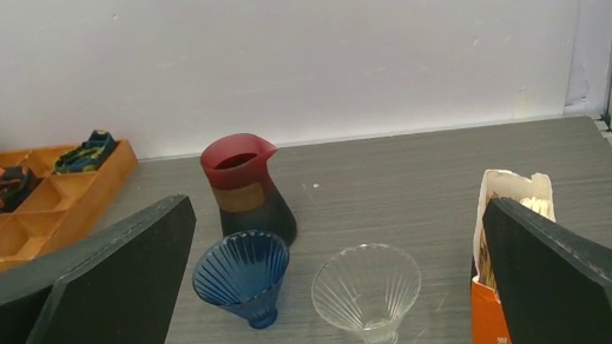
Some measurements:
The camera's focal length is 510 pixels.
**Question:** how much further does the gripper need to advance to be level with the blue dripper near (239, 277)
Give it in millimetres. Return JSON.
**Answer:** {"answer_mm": 148}

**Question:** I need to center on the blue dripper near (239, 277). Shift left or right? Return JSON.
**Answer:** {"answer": "left"}

